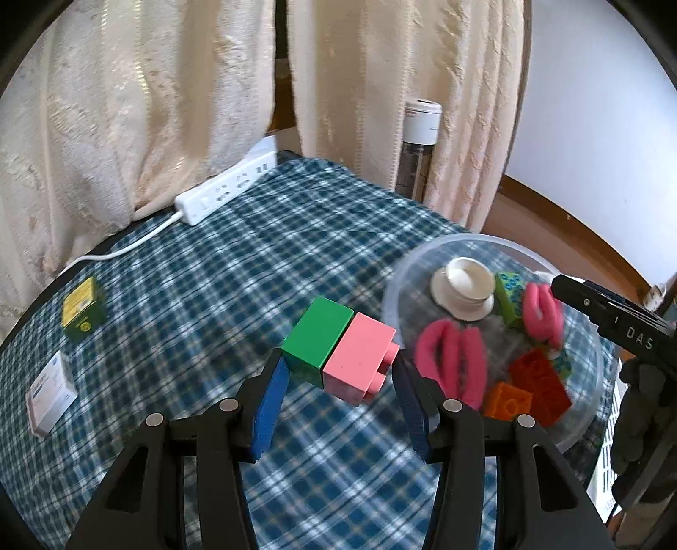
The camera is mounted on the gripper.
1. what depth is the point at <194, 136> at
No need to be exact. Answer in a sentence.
I'd estimate 29 cm.
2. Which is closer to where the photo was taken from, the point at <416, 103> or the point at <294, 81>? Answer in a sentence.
It's the point at <294, 81>.
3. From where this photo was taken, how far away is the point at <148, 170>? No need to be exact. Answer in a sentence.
Its depth is about 31 cm.
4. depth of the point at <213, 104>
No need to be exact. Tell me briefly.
About 24 cm from the camera.
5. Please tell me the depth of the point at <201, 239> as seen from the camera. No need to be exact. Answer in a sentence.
The depth is 30 cm.
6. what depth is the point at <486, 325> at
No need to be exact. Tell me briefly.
Looks like 21 cm.
